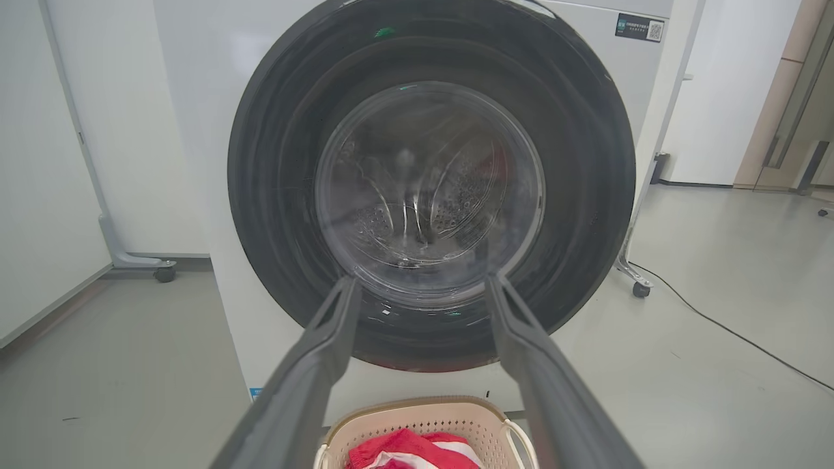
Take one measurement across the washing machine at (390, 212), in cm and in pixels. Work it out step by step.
Real size ≈ 50.8 cm
Edge pixels: (201, 212), (630, 212)
Size in the image = 630 - 201 = 429 px
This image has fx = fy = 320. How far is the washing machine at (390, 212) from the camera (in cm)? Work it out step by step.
Depth = focal length * real size / size in the image = 320 * 50.8 / 429 = 37.9 cm
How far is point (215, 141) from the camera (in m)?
0.358
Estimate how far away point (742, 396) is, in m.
0.712
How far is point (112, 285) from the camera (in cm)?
99.3
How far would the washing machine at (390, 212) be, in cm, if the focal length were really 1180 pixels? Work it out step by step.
Depth = focal length * real size / size in the image = 1180 * 50.8 / 429 = 139.7 cm
